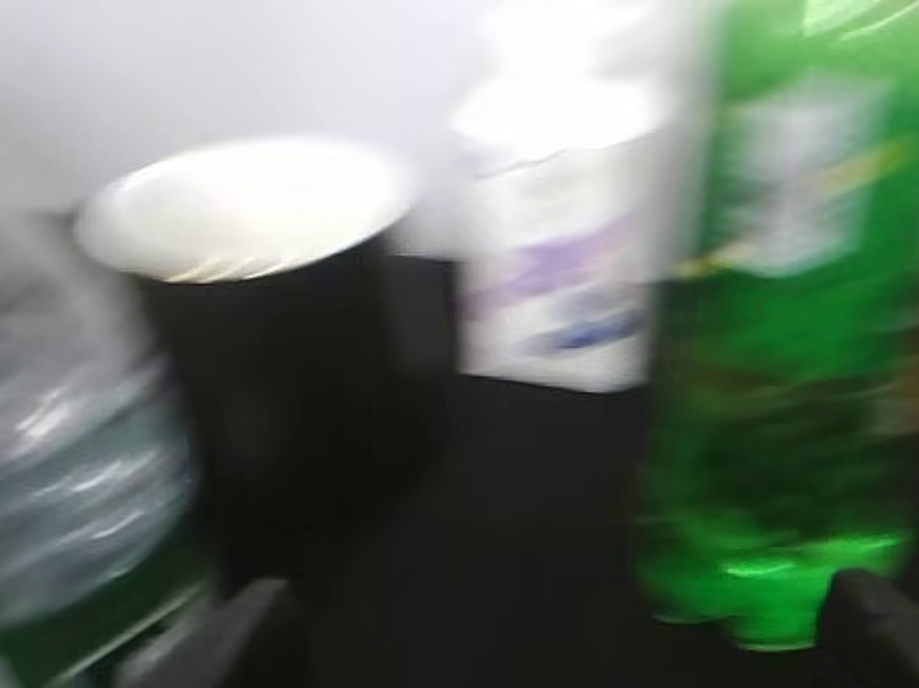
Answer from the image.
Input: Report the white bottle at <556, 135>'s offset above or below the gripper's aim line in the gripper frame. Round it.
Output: Up by 3 cm.
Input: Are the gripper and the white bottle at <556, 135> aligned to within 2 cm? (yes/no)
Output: No.
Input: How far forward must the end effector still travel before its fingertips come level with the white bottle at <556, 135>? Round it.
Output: 25 cm.
